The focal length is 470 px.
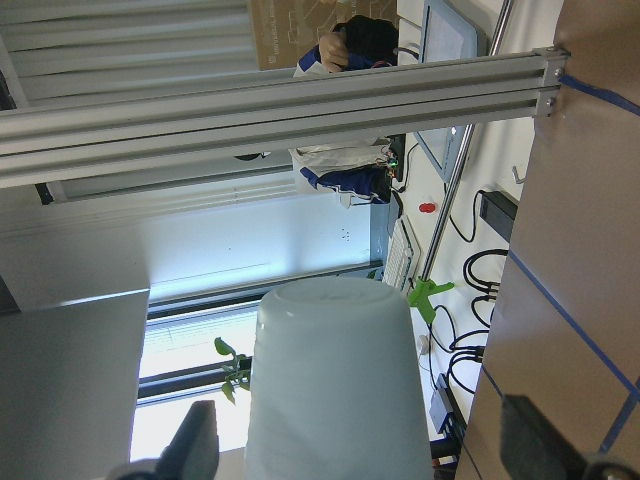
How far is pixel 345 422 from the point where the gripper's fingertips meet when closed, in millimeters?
14

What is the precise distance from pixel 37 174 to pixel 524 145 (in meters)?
0.63

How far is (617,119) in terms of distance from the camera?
421mm

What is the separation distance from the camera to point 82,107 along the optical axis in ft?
1.32

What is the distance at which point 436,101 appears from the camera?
1.510 feet

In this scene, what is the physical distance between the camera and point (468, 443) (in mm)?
895

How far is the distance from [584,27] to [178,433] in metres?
0.50

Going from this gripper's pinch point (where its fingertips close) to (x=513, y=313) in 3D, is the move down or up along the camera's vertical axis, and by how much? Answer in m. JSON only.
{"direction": "down", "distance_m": 0.046}

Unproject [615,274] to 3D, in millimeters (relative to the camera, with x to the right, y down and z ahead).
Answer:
(288, 34, 455)

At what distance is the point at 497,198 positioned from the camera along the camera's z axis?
76.1 centimetres

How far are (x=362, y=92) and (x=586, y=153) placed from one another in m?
0.23

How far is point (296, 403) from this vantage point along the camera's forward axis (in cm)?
15.0

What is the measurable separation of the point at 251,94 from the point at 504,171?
1.611ft

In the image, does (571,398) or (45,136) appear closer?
(45,136)

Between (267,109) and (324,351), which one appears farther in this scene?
(267,109)

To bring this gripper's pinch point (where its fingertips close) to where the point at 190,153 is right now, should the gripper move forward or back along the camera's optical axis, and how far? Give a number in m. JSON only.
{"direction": "forward", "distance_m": 0.275}

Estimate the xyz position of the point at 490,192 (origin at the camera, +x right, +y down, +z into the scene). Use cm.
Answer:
(28.4, -8.0, 78.4)

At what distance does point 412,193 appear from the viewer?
1.18 m

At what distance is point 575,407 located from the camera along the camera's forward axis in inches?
21.73

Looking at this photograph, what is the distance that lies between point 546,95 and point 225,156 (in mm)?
333

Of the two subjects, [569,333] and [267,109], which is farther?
[569,333]

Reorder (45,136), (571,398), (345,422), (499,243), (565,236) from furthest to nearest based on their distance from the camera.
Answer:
(499,243), (571,398), (565,236), (45,136), (345,422)

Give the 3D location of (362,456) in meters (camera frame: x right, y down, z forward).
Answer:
(0.013, 0.068, 0.147)

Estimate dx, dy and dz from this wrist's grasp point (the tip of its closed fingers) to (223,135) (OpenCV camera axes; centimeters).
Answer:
(-10.3, -15.5, 27.1)

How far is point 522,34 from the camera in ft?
2.13

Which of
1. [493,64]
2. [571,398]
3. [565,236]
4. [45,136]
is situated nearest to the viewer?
[45,136]

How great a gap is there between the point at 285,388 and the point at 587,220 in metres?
0.44
